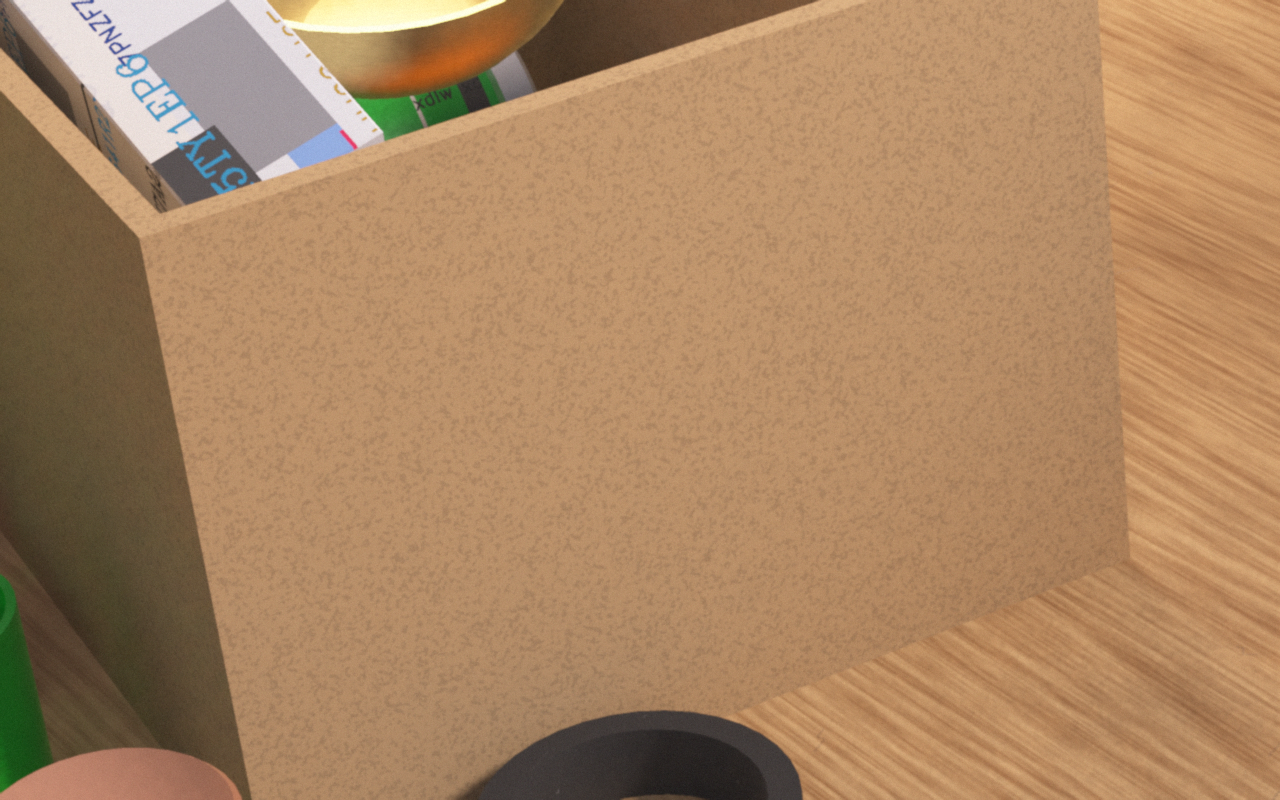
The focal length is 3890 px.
Prompt: Depth check: is point x=74, y=726 in front of point x=321, y=270 from the camera's point of view?
Response: No.

Prompt: Which one is less deep in the scene, point x=751, y=336 or point x=755, y=16?
Response: Point x=751, y=336.

Prompt: What is the depth value of point x=337, y=446?
Response: 108.8 cm.

Prompt: For this image, determine the depth of point x=559, y=394.
Response: 111.6 cm.

Prompt: Depth of point x=753, y=635 from the viewer?
Response: 118.6 cm.

Prompt: What is the direct line distance between point x=74, y=726 and point x=751, y=336?
Response: 26.1 cm.

Prompt: I need the actual distance from point x=337, y=446 to point x=753, y=635, not the on-screen one.
Response: 16.5 cm.

